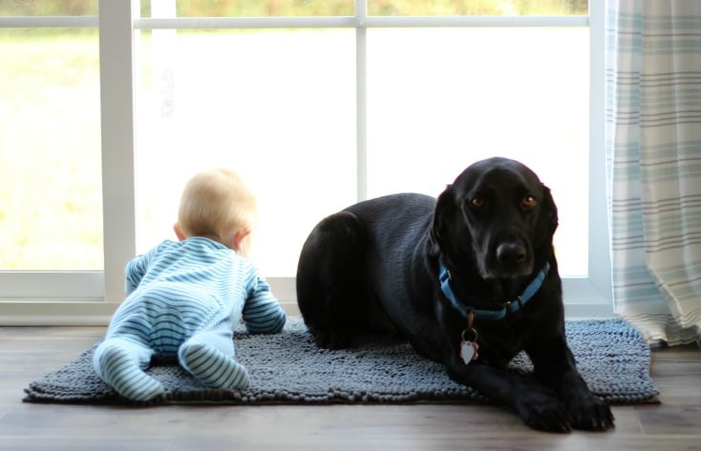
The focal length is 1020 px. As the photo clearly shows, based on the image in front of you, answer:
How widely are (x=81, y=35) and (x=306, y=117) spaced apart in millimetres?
763

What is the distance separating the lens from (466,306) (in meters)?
2.39

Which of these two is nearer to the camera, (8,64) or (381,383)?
(381,383)

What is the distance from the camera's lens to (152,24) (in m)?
3.25

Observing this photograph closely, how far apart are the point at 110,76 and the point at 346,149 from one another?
776mm

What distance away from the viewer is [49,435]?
2.11 m

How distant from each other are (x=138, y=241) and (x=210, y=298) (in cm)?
76

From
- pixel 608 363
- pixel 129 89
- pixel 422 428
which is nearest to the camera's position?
pixel 422 428

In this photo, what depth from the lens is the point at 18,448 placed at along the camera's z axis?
2.02m

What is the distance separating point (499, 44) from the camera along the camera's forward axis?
322 centimetres

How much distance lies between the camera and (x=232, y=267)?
2816 millimetres

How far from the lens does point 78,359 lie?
8.76 ft

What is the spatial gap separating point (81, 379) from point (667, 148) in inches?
67.7

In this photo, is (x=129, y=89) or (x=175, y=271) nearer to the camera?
(x=175, y=271)

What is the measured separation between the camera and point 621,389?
2.32 m

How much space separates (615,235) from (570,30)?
69cm

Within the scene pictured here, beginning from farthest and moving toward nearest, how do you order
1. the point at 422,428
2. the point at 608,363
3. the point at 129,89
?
the point at 129,89
the point at 608,363
the point at 422,428

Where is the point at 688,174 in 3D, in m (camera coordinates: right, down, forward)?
(0.97, -0.15, 2.92)

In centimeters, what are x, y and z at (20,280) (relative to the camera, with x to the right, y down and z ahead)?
(-109, 18, 336)

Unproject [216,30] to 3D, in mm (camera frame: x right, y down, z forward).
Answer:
(-429, -623, 3260)

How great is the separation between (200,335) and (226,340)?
0.13 m

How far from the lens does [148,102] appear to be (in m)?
3.29

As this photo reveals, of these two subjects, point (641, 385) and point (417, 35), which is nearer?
point (641, 385)
